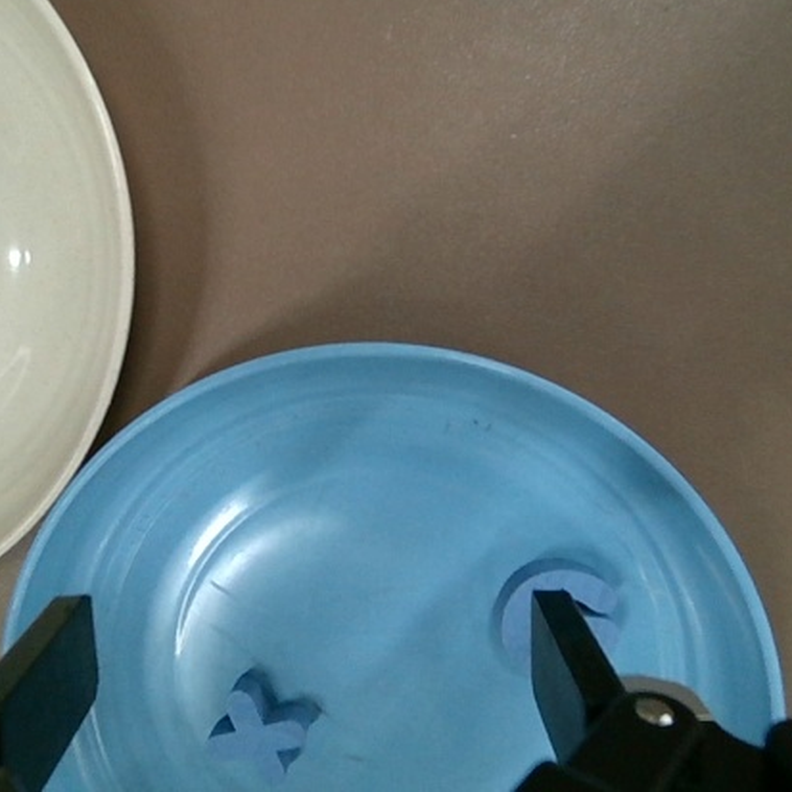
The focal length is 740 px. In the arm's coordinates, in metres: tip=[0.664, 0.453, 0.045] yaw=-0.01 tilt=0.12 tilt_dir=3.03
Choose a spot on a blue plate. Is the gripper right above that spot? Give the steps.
Blue plate: at (321, 518)
Spot straight below the gripper: (338, 533)
Gap right in the picture: about -0.005 m
Gap up in the picture: about 0.004 m
Picture right, in the arm's axes = (cos(yaw), sin(yaw)) = (cos(-0.01), sin(-0.01)) = (1.000, -0.010)
Picture up, in the arm's axes = (-sin(yaw), cos(yaw)) = (0.010, 1.000)
Move = gap right * picture right + gap up * picture up = -0.005 * (1.000, -0.010) + 0.004 * (0.010, 1.000) = (-0.005, 0.004) m
Target = tip + move = (0.664, 0.453) + (-0.005, 0.004) = (0.659, 0.457) m
Length of the move = sqrt((-0.005)^2 + 0.004^2) = 0.006 m
Lined up (within 0.02 m)? 0.006 < 0.02, so yes
